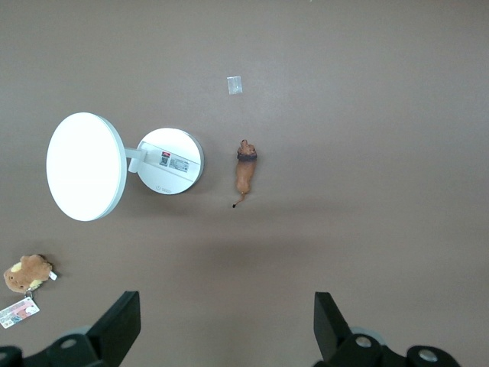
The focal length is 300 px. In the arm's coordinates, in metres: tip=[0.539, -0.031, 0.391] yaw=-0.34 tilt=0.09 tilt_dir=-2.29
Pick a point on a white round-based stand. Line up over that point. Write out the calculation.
White round-based stand: at (172, 160)
Going straight down, the gripper lands at: (248, 186)
Offset right in the image ≈ -0.135 m
Offset up in the image ≈ 0.048 m
Image right, in the arm's axes = (cos(yaw), sin(yaw)) = (cos(-0.34), sin(-0.34)) = (0.943, -0.333)
Image up, in the arm's axes = (-sin(yaw), cos(yaw)) = (0.333, 0.943)
Move = offset right × image right + offset up × image up = -0.135 × (0.943, -0.333) + 0.048 × (0.333, 0.943) = (-0.111, 0.090) m
New position = tip + move = (0.539, -0.031) + (-0.111, 0.090) = (0.428, 0.059) m
Length of the move = √((-0.111)² + 0.090²) = 0.143 m
Already lined up (within 0.02 m)? 0.143 ≥ 0.02, so no
